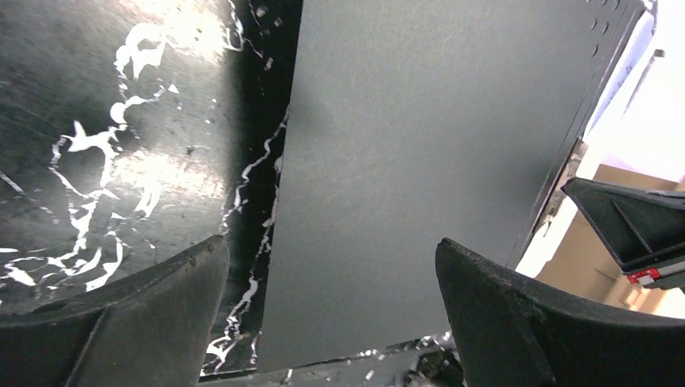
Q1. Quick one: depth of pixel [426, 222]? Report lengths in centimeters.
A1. Its depth is about 27.6 centimeters.

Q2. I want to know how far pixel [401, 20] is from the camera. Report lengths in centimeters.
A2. 19.2 centimeters.

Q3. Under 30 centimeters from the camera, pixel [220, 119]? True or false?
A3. true

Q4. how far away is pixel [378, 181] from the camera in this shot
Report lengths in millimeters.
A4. About 233 millimeters.

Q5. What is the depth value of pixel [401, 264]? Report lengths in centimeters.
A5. Close to 28.6 centimeters.

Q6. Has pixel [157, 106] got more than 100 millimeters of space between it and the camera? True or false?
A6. true

